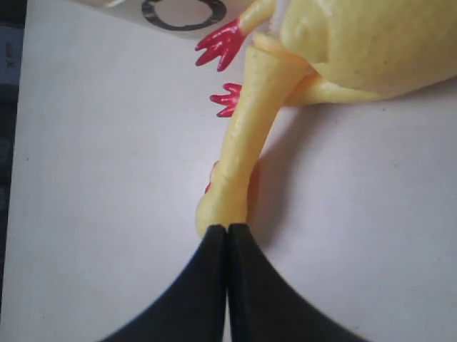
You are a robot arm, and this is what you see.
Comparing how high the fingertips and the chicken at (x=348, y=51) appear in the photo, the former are lower.
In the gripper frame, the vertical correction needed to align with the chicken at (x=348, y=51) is 6.1 centimeters up.
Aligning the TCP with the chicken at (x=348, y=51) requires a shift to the right.
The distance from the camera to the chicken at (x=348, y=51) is 14.3 centimeters.
